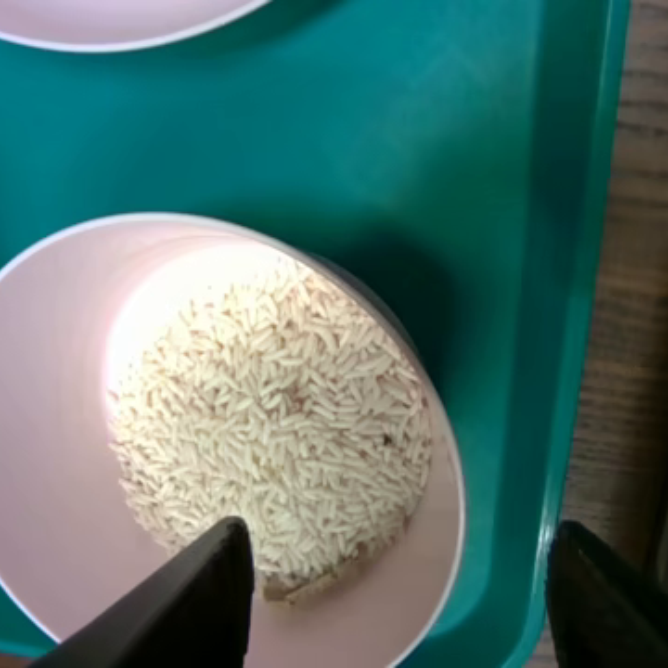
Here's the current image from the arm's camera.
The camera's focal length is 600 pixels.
fingertip-to-pale shallow bowl @ (75, 305) lateral offset - Left: 3.1 inches
the pale shallow bowl @ (75, 305) forward offset from fingertips along the tool axis - 2.4 inches
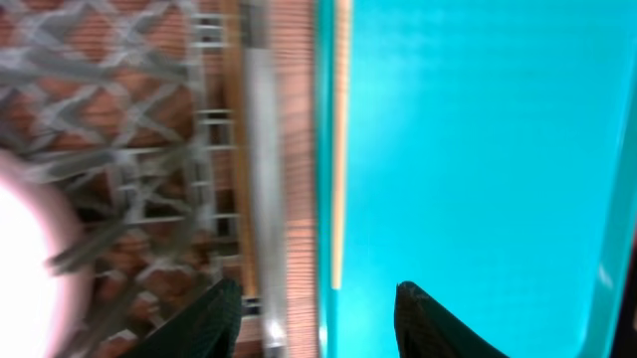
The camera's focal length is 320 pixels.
fingertip-to-teal tray @ (492, 139) lateral offset - Right: 6.0 inches
the teal tray @ (492, 139) forward offset from fingertips along the tool axis - 7.8 inches
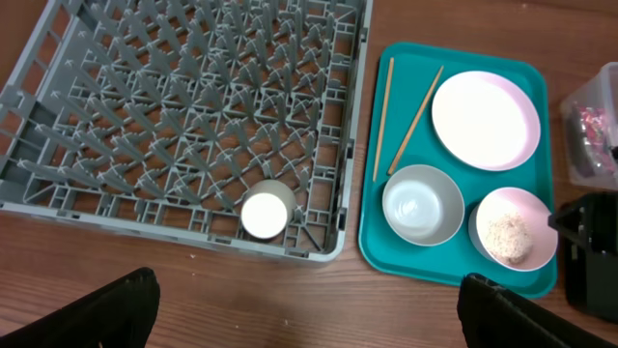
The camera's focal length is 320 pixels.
fingertip-to-small cup @ (268, 204) lateral offset - Left: 1.9 inches
the small cup @ (268, 204) forward offset from fingertips along the tool axis - 10.0 inches
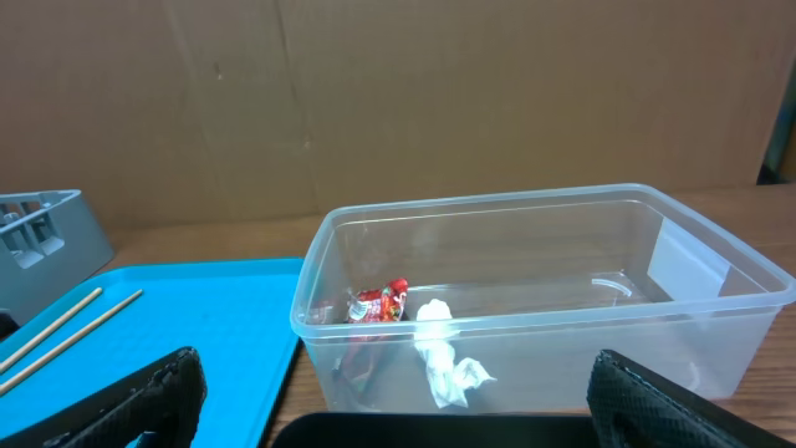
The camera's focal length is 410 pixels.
fingertip-to-white tissue scrap @ (452, 378) lateral offset - Right: 1.5 inches
the white tissue scrap @ (452, 378) forward offset from fingertips along the tool axis - 5.4 inches
